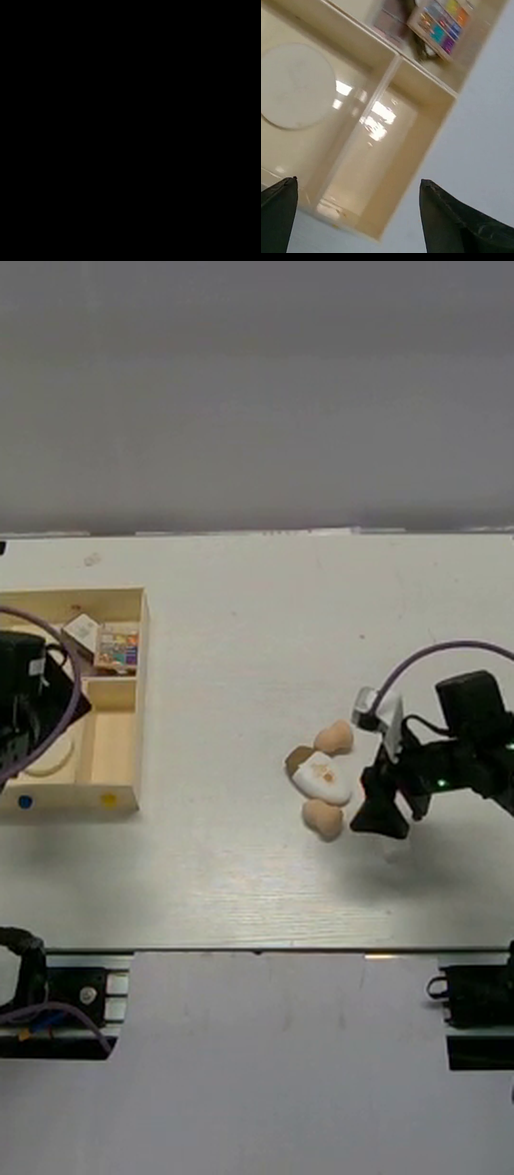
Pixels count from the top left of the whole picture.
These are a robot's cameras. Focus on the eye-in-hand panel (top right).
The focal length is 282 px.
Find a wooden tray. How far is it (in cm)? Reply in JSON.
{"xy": [372, 158], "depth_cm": 33.5}
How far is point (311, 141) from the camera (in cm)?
31.2
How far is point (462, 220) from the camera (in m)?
0.089
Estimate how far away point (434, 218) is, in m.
0.114
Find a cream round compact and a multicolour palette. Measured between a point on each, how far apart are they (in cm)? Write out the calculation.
Cream round compact: pixel (292, 86), depth ~ 29.0 cm
Multicolour palette: pixel (444, 18), depth ~ 31.6 cm
Difference across the image ~ 18.5 cm
Depth difference = 31.6 - 29.0 = 2.6 cm
Total distance = sqrt(difference across the image**2 + depth difference**2) = sqrt(18.5**2 + 2.6**2) = 18.7 cm
